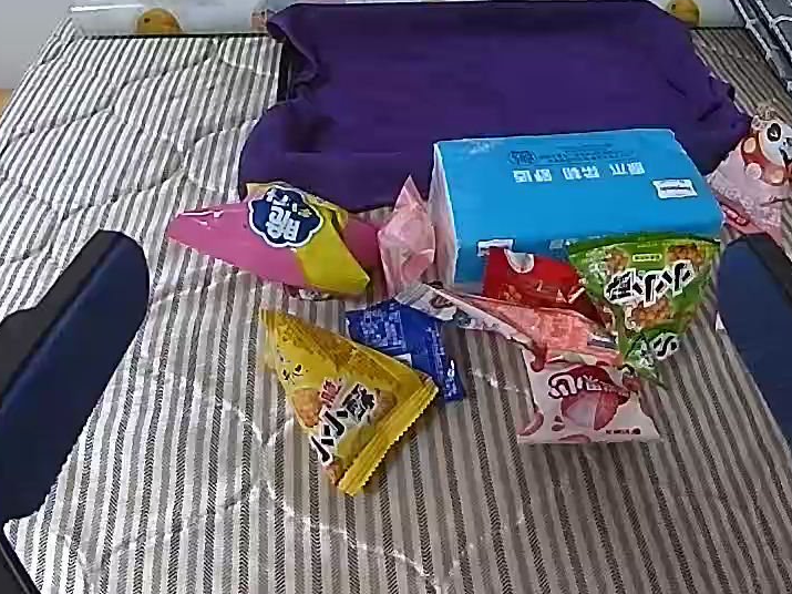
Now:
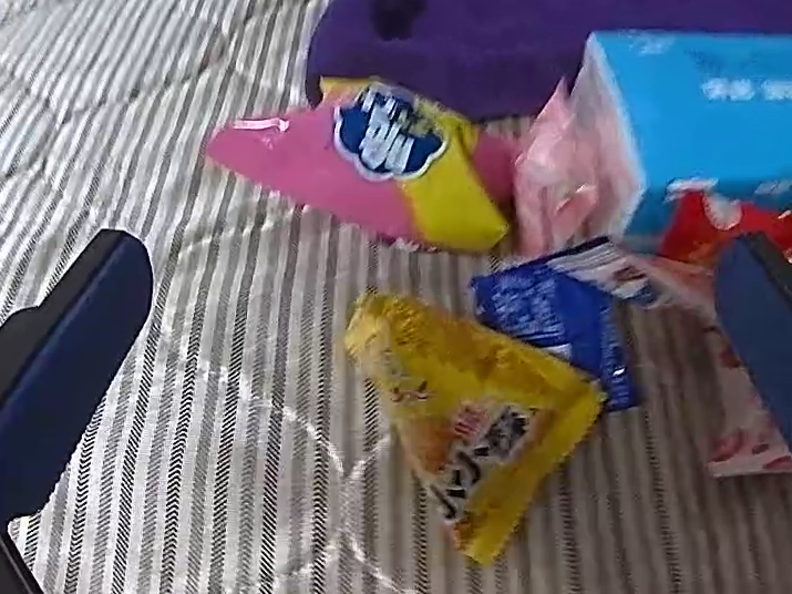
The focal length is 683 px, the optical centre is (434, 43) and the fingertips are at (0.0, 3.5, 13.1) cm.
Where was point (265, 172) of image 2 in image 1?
[206, 245]
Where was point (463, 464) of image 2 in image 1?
[330, 421]
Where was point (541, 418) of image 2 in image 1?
[384, 396]
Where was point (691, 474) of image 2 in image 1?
[509, 443]
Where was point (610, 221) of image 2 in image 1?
[444, 272]
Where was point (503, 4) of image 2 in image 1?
[398, 119]
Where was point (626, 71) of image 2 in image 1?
[456, 168]
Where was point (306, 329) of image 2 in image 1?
[238, 351]
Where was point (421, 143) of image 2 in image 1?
[305, 222]
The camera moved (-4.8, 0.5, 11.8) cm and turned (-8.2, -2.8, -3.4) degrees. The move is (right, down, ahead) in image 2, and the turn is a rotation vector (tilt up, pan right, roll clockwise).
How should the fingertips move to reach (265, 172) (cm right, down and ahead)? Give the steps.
Same point in image 1: (206, 245)
Lens distortion: too large to triangulate
Depth by eye ≈ 22.1 cm
Right of the camera ≈ -5.7 cm
Down from the camera ≈ 4.3 cm
From the fingertips = (right, down, depth) - fingertips = (-5.7, 4.3, 22.1) - (0.0, 3.5, 13.1) = (-5.7, 0.8, 9.0) cm
Would closing now pinch that exact spot? no
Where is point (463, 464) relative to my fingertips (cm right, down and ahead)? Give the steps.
Same point in image 1: (330, 421)
Lens distortion: large, but it has little effect on this depth
With the camera's turn undone = (330, 421) rotated by (8.2, 2.8, 3.4) degrees = (352, 295)
Parallax in y = 295 - 464 = -169 px
Pixels from centre = 295 - 43 = 252 px
Depth = (focal length × move down - pixels from centre × move ahead) / parallax = (683 × 0.5 - 252 × 11.8) / (-169) = (341.5 - 2973.6) / (-169) = -2632.1 / (-169) = 15.6 cm
Right of the camera ≈ 0.8 cm
Down from the camera ≈ 11.2 cm
From the fingertips = (right, down, depth) - fingertips = (0.8, 11.2, 15.6) - (0.0, 3.5, 13.1) = (0.8, 7.7, 2.5) cm
Would closing now pinch that exact spot? no
